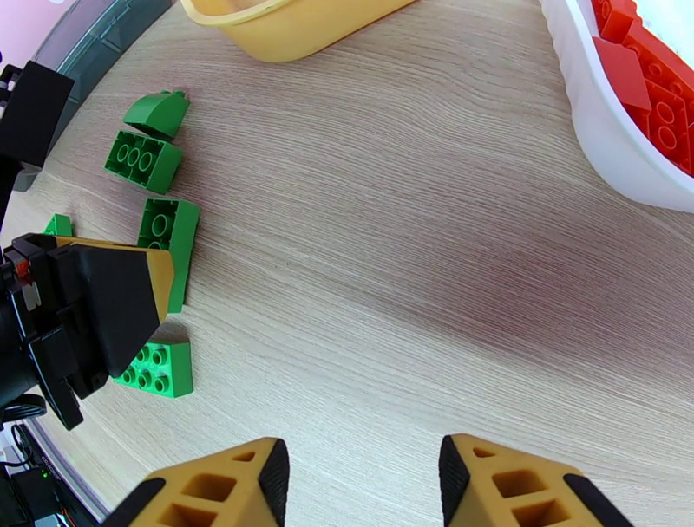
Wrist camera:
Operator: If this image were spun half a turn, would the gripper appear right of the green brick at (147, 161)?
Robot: no
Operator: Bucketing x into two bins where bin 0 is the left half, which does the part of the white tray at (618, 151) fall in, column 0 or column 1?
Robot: column 1
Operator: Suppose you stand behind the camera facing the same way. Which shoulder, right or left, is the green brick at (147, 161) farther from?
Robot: right
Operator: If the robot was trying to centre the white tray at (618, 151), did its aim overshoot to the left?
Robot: yes
